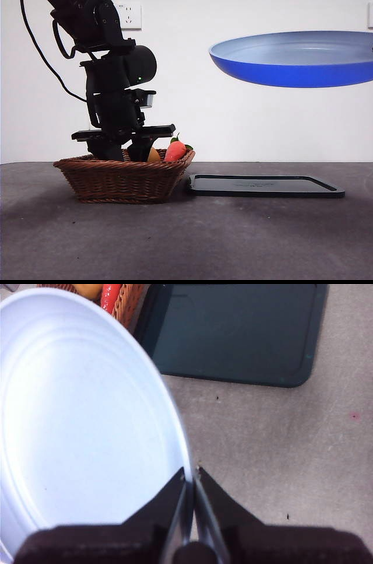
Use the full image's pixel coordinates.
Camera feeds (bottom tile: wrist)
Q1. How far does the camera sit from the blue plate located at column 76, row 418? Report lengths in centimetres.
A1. Depth: 17.3cm.

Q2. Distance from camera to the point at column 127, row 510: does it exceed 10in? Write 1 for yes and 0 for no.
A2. 0

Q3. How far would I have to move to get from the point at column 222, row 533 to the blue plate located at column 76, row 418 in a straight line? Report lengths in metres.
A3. Around 0.134m, point to point.

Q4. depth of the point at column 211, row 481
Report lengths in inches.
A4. 4.4in.

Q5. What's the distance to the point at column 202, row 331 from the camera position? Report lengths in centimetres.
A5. It's about 38.6cm away.

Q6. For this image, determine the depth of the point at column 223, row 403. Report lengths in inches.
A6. Estimated at 13.8in.

